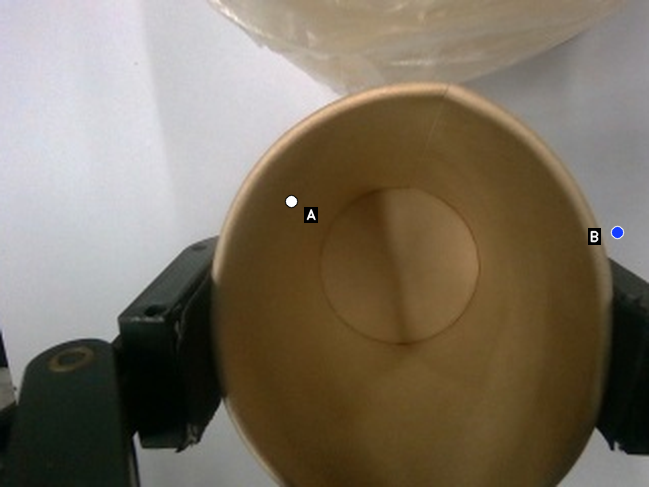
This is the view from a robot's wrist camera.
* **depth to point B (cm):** 20
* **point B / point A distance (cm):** 18
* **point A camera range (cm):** 9
